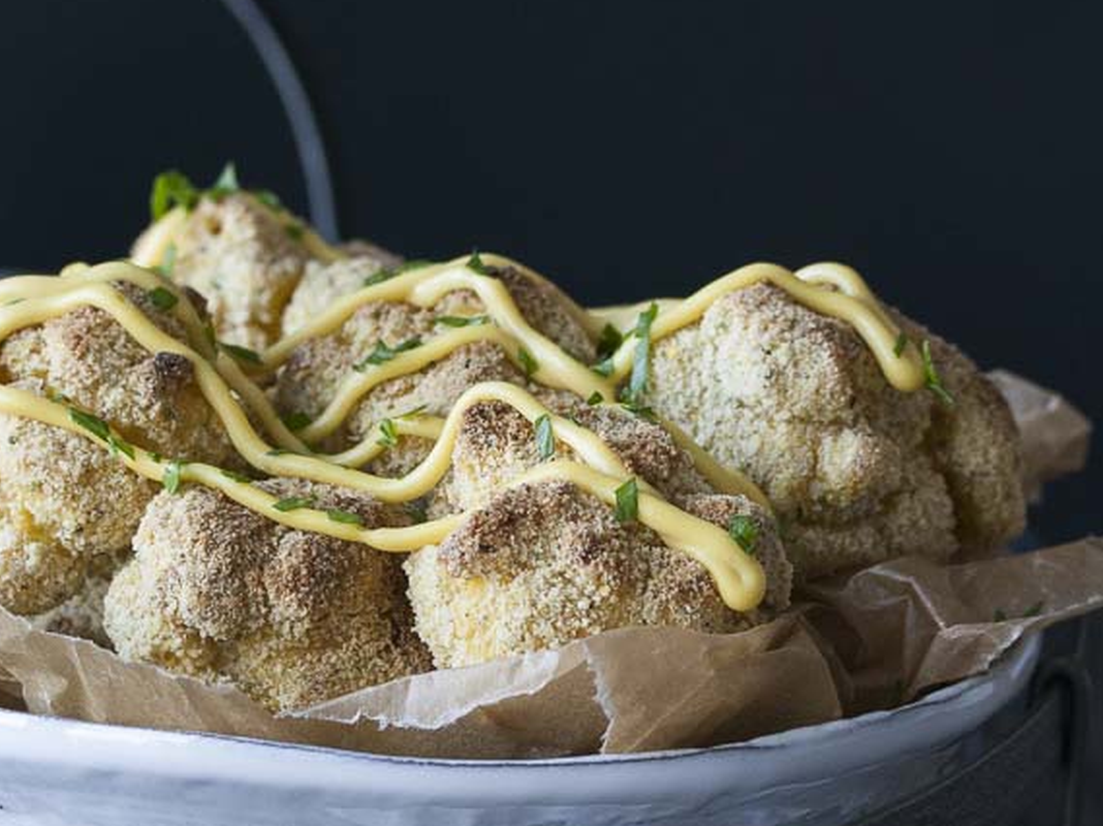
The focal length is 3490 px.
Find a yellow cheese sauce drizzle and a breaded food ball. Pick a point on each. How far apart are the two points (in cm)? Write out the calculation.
Yellow cheese sauce drizzle: at (346, 464), depth ≈ 66.8 cm
Breaded food ball: at (842, 431), depth ≈ 67.3 cm
Gap across the image ≈ 9.6 cm
Depth gap = 67.3 − 66.8 = 0.5 cm
Total distance = √(gap across the image² + depth gap²) = √(9.6² + 0.5²) = 9.6 cm
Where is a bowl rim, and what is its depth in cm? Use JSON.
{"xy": [243, 751], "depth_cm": 58.1}
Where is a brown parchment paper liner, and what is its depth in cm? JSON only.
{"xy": [512, 693], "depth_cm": 60.4}
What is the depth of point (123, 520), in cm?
65.7
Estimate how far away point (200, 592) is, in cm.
62.6
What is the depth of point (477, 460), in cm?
64.2
